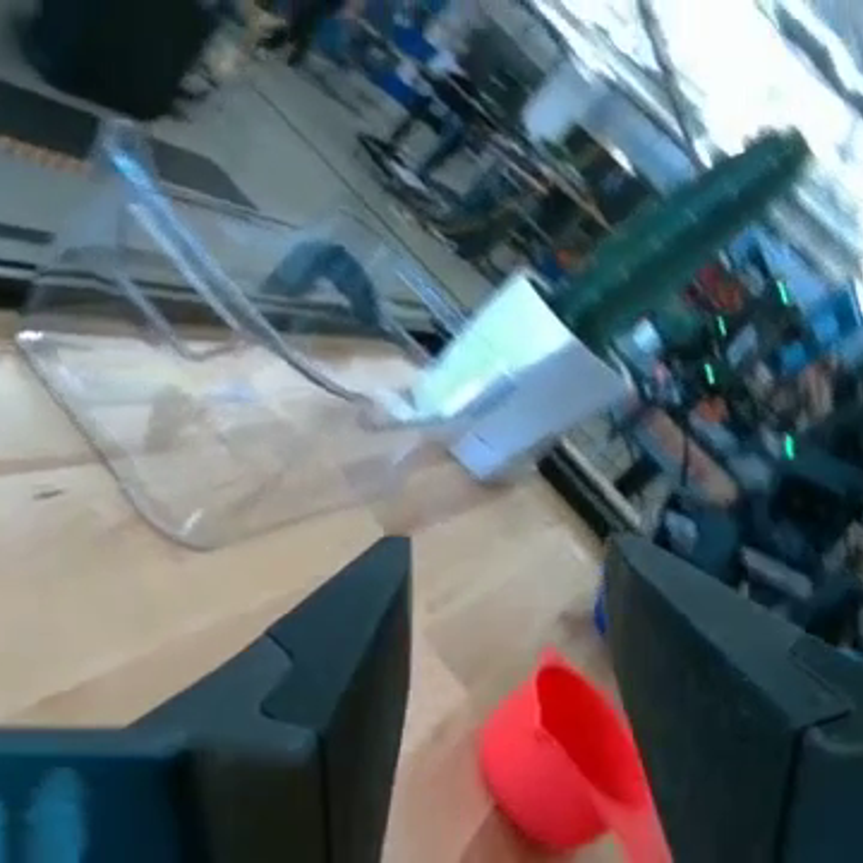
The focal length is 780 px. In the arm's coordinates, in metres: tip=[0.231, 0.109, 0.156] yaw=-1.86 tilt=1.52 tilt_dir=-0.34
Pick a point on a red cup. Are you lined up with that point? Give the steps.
Red cup: pixel (566, 780)
Where the gripper would land if it went straight down: below the picture
Error right in the picture ~ 0.171 m
Error up in the picture ~ 0.154 m
Picture right, in the arm's axes = (cos(yaw), sin(yaw)) = (cos(-1.86), sin(-1.86)) = (-0.285, -0.958)
Picture up, in the arm's axes = (-sin(yaw), cos(yaw)) = (0.958, -0.285)
Move = error right * picture right + error up * picture up = 0.171 * (-0.285, -0.958) + 0.154 * (0.958, -0.285) = (0.099, -0.208) m
Target = tip + move = (0.231, 0.109) + (0.099, -0.208) = (0.330, -0.099) m
Distance to move = sqrt(0.099**2 + (-0.208)**2) = 0.230 m
Lined up (within 0.02 m)? 0.230 >= 0.02, so no
